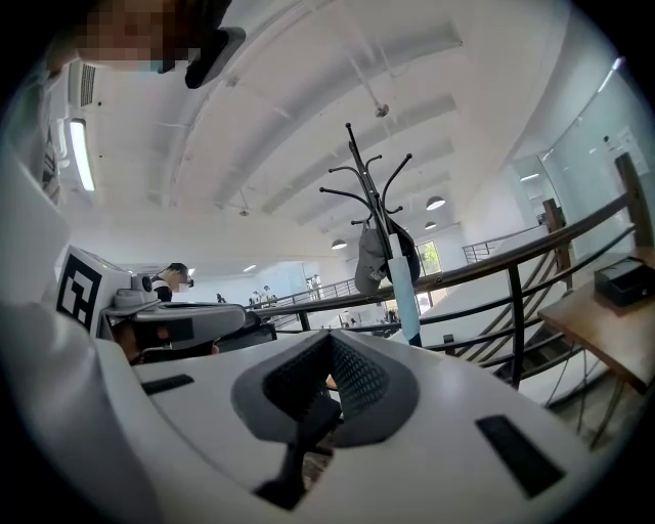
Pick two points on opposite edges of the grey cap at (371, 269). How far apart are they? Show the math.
Physical size ≈ 25.9 cm
Endpoints: (368, 294), (376, 231)
Apparent size = √((376 − 368)² + (294 − 231)²) = 64 px
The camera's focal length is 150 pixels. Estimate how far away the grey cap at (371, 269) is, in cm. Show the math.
Depth = focal length × physical size ÷ apparent size = 150 × 25.9 ÷ 64 = 60.7 cm
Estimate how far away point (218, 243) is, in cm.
448.2
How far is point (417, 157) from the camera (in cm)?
323.8
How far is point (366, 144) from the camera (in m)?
2.869
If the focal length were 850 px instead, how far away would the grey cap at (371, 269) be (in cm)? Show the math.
Depth = focal length × physical size ÷ apparent size = 850 × 25.9 ÷ 64 = 344.0 cm
